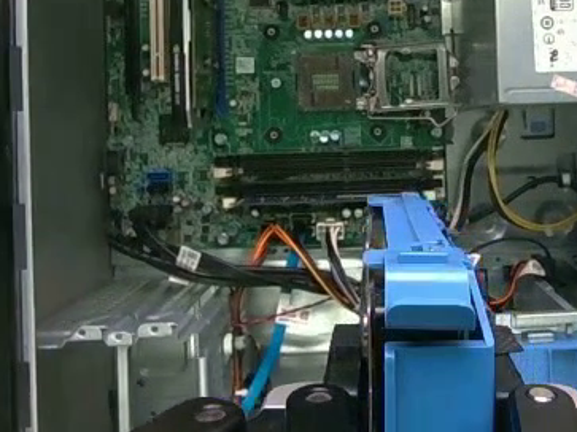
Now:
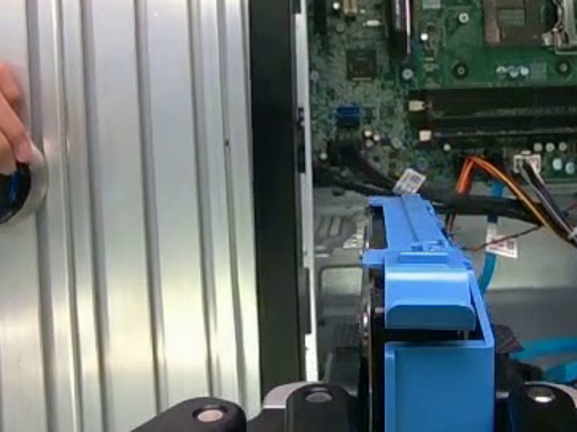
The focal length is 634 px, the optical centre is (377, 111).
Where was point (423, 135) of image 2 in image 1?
[226, 203]
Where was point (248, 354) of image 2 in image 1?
hidden
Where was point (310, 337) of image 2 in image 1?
[31, 429]
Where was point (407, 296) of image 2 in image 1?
moved
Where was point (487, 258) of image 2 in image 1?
[276, 328]
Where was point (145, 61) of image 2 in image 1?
out of view
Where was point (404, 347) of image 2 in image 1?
on the gripper
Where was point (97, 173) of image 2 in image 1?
out of view
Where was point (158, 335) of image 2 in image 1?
out of view
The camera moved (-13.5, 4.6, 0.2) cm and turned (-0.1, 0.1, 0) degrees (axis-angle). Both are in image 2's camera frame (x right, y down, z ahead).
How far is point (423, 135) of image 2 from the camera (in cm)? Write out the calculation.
In image 1: (226, 203)
Lens distortion: small
With the camera's turn undone = (226, 203) rotated by (0.1, -0.1, 0) degrees = (225, 202)
Disparity in x = 225 - 423 = -198 px
Pixels from centre = 225 - 377 = -152 px
Depth = (focal length × move right - pixels from centre × move ahead) / disparity = (634 × (-13.5) - (-152) × 0.2) / (-198) = (-8559 - (-30.4)) / (-198) = -8528.6 / (-198) = 43.1 cm
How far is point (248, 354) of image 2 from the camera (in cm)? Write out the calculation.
In image 1: hidden, so can't triangulate
Estimated depth ≈ 46.2 cm
